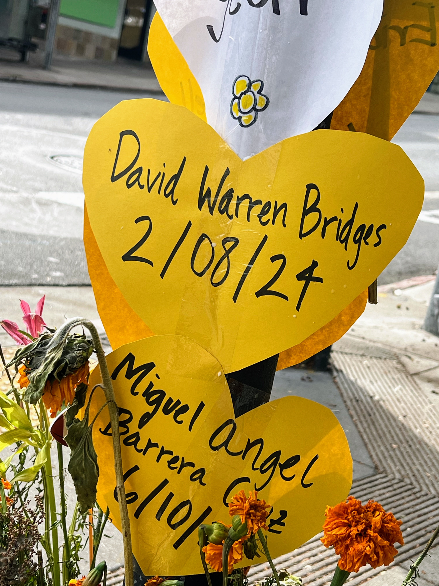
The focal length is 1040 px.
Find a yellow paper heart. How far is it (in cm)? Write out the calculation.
Location: (242, 226)
Endpoints: (88, 210), (404, 242)
Span in pixels = sqrt((404 - 88)**2 + (242 - 210)**2) = 318 px
True span ~ 25.5 cm
Depth = focal length * true span / span in pixels = 1040 * 25.5 / 318 = 83.4 cm
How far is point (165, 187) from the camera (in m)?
0.838
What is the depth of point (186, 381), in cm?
84.7
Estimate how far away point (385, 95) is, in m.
0.870
